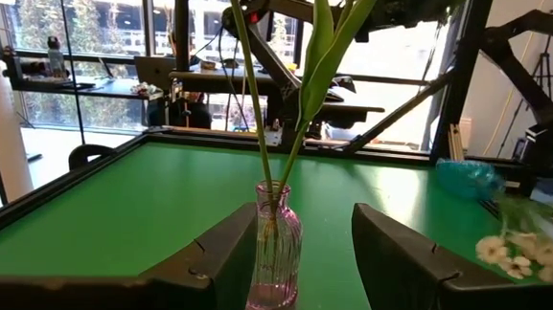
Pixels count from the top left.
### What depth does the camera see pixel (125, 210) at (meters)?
0.456 meters

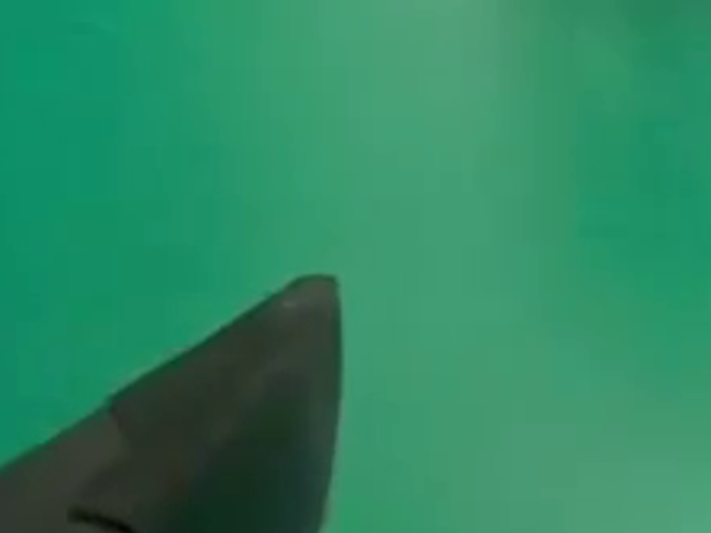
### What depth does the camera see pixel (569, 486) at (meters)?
0.250 meters

